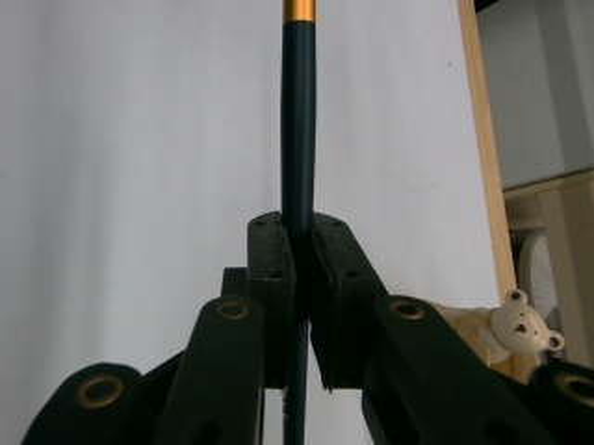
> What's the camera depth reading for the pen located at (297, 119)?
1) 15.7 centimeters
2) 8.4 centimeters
2
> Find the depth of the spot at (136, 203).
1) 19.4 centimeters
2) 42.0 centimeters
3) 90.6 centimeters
1
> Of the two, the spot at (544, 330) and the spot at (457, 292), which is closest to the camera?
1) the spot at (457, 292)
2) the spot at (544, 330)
2
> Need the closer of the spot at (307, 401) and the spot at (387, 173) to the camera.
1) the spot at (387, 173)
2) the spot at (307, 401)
2
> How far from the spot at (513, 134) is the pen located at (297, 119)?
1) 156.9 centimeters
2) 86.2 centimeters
1
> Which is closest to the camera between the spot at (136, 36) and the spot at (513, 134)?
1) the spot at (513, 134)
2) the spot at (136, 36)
2
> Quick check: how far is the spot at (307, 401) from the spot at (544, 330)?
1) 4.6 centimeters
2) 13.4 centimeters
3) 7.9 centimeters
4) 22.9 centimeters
2
